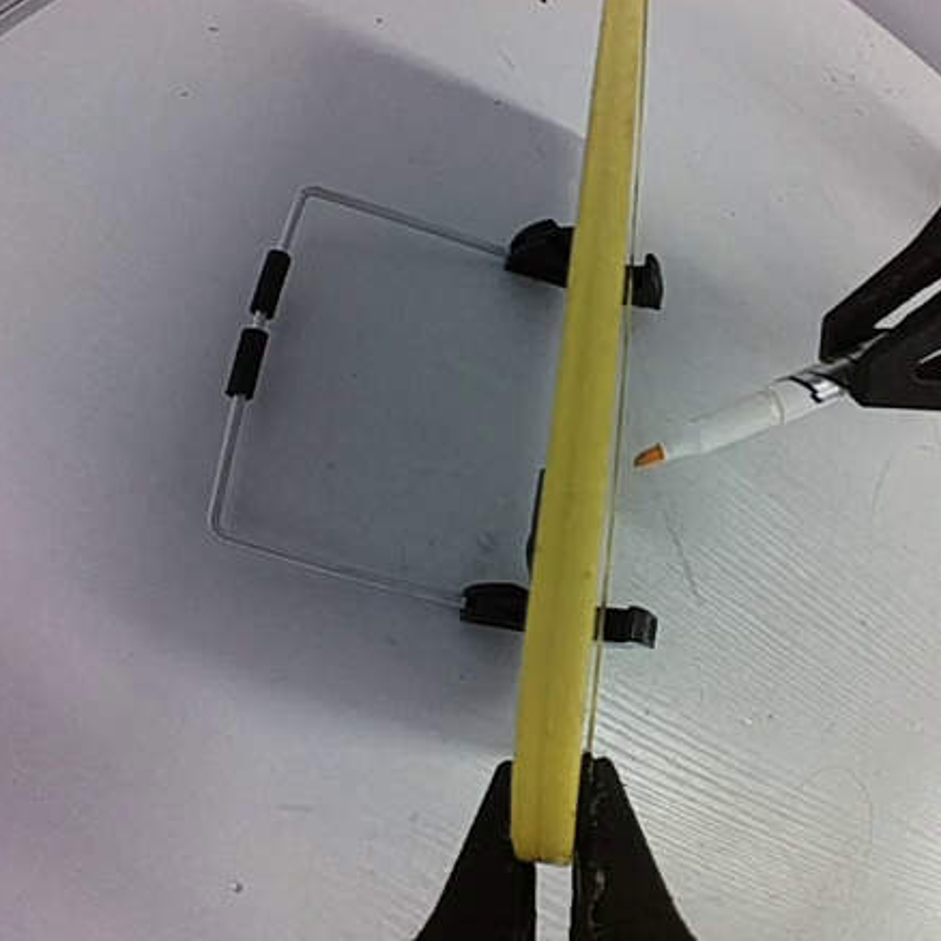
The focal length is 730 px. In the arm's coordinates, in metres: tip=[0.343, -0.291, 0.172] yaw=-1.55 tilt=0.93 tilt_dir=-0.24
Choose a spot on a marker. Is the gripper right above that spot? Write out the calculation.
Marker: pixel (798, 394)
Where the gripper would land: (410, 748)
Offset right in the picture ~ 0.065 m
Offset up in the picture ~ 0.081 m
Picture right, in the arm's axes = (cos(yaw), sin(yaw)) = (cos(-1.55), sin(-1.55)) = (0.021, -1.000)
Picture up, in the arm's axes = (-sin(yaw), cos(yaw)) = (1.000, 0.021)
Move = offset right * picture right + offset up * picture up = 0.065 * (0.021, -1.000) + 0.081 * (1.000, 0.021) = (0.082, -0.063) m
Goal = tip + move = (0.343, -0.291) + (0.082, -0.063) = (0.425, -0.354) m
Length of the move = sqrt(0.082**2 + (-0.063)**2) = 0.103 m
Lined up (within 0.02 m)? 0.103 >= 0.02, so no
